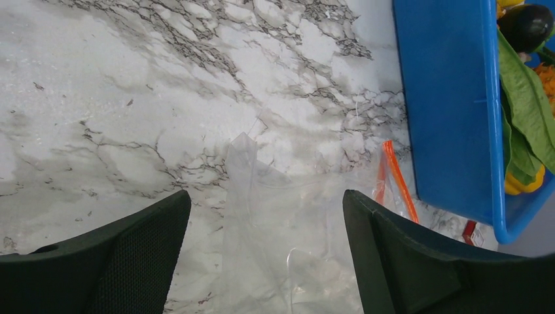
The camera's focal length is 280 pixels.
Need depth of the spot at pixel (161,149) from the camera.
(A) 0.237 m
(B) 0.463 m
(A) 0.237 m
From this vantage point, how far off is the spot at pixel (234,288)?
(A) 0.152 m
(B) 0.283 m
(B) 0.283 m
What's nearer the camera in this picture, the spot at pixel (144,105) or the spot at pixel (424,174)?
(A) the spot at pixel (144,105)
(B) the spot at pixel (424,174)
(A) the spot at pixel (144,105)
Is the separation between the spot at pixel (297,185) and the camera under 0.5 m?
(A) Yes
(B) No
(A) Yes
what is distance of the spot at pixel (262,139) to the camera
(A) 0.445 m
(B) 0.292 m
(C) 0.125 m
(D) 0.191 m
(B) 0.292 m
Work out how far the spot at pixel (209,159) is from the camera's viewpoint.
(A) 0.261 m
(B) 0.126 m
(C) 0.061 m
(A) 0.261 m
